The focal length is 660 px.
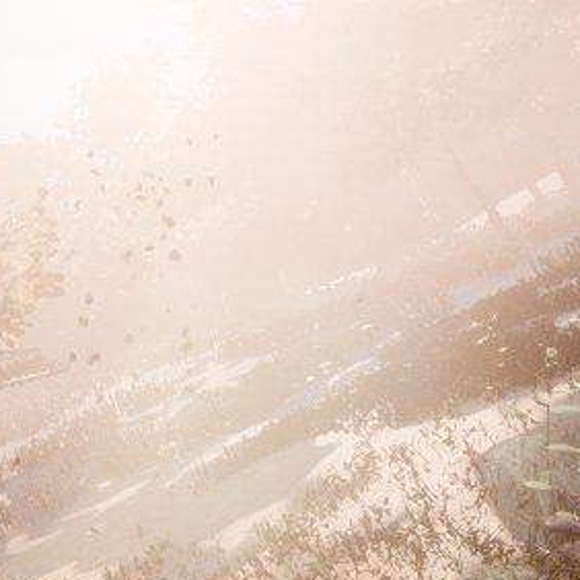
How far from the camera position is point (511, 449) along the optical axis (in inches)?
440

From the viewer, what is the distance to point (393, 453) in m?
13.4

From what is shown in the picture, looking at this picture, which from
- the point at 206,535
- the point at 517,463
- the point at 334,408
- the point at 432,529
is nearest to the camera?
the point at 432,529

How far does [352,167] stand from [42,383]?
43.7 meters

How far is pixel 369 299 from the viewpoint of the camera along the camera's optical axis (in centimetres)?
5236

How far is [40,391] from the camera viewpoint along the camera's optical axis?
6117 centimetres

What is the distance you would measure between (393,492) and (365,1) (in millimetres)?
58502

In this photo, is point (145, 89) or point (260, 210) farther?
point (260, 210)

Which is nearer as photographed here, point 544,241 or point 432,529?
point 432,529

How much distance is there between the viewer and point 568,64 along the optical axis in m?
75.2

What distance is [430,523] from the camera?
10.2 m

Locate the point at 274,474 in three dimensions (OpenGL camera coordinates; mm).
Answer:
(-583, -4594, -17989)

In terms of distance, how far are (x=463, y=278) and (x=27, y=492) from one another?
2845 cm

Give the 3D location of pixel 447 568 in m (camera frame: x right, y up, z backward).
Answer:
(1.83, -3.38, -9.32)

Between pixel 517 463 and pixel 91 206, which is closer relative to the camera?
pixel 517 463

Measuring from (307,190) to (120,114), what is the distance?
64.7ft

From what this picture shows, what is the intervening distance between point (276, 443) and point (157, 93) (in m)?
44.1

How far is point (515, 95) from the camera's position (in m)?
56.4

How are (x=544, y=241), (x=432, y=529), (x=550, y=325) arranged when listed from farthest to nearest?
(x=544, y=241), (x=550, y=325), (x=432, y=529)

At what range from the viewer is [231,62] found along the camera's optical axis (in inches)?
2135

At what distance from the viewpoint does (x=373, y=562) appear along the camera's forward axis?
10339 millimetres

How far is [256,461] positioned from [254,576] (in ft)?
27.6

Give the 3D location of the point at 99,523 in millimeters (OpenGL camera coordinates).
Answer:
(-6474, -7611, -22347)
